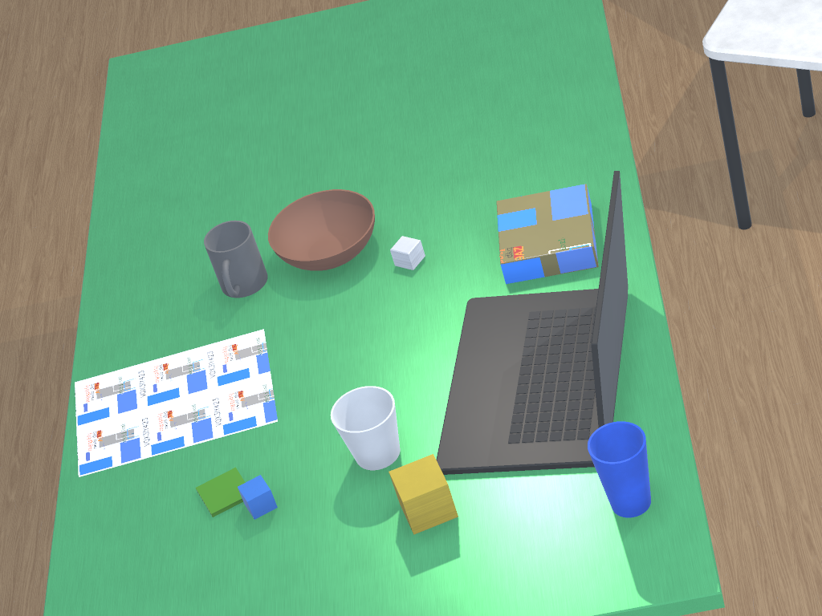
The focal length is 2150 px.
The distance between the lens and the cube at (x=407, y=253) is 3.23 m.
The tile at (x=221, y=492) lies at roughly 2.98 m from the camera.
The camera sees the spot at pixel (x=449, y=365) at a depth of 3.08 m.
